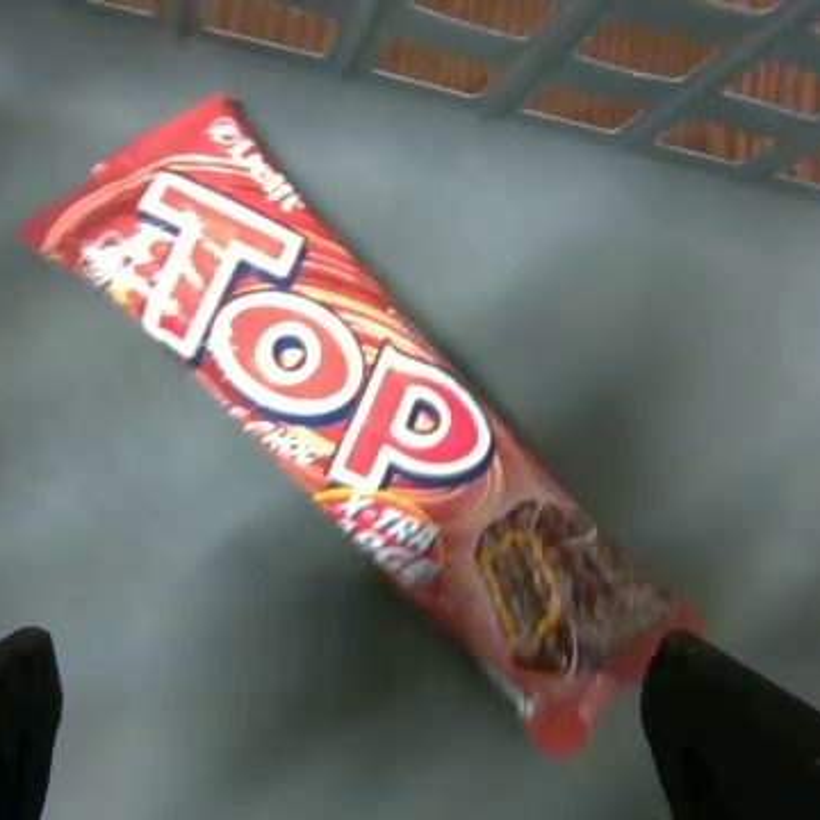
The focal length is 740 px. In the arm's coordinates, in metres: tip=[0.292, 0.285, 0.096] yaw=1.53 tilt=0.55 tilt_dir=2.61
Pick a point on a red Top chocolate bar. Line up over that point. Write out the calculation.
Red Top chocolate bar: pixel (187, 228)
Where the gripper would land: (244, 564)
Offset right in the picture ≈ -0.015 m
Offset up in the picture ≈ 0.072 m
Picture right, in the arm's axes = (cos(yaw), sin(yaw)) = (cos(1.53), sin(1.53)) = (0.041, 0.999)
Picture up, in the arm's axes = (-sin(yaw), cos(yaw)) = (-0.999, 0.041)
Move = offset right × picture right + offset up × picture up = -0.015 × (0.041, 0.999) + 0.072 × (-0.999, 0.041) = (-0.073, -0.012) m
New position = tip + move = (0.292, 0.285) + (-0.073, -0.012) = (0.219, 0.273) m
Distance to move = √((-0.073)² + (-0.012)²) = 0.074 m
Lined up already (within 0.02 m)? 0.074 ≥ 0.02, so no
